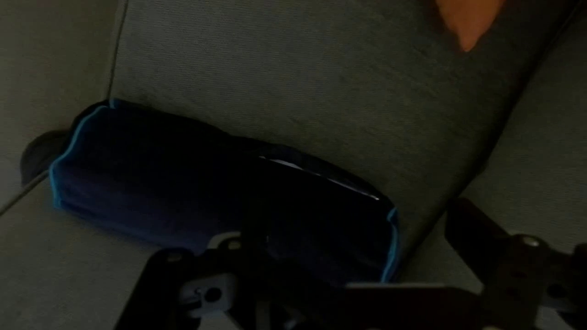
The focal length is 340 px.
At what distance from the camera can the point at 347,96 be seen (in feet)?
1.536

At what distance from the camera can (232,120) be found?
18.73 inches

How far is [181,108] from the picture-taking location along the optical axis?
470mm

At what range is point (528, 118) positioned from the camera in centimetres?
44.2

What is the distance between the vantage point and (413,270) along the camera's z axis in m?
0.522

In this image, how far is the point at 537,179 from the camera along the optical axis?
0.389 meters

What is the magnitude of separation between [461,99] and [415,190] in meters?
0.148

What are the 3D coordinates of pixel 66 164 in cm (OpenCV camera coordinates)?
(-23.3, -0.3, 34.2)

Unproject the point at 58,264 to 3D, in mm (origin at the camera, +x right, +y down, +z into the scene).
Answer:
(-262, 108, 372)

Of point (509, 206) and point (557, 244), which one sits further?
point (509, 206)

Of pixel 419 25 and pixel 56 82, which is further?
pixel 56 82

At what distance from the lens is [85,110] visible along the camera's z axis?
379 mm

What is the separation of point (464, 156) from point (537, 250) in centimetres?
43.2

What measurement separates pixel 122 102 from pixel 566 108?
528 millimetres

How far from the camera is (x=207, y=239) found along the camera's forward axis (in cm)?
38.6

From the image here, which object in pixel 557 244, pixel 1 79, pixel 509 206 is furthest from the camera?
pixel 1 79

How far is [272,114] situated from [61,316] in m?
0.333

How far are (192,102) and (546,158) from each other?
448 mm

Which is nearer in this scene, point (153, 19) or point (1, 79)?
point (153, 19)

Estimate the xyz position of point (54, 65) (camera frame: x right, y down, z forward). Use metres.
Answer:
(-0.613, -0.259, 0.856)

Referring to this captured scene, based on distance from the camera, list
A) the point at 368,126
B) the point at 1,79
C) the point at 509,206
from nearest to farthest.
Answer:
the point at 509,206 < the point at 368,126 < the point at 1,79

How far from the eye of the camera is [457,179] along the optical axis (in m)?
0.515

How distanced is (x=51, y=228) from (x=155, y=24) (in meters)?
0.283
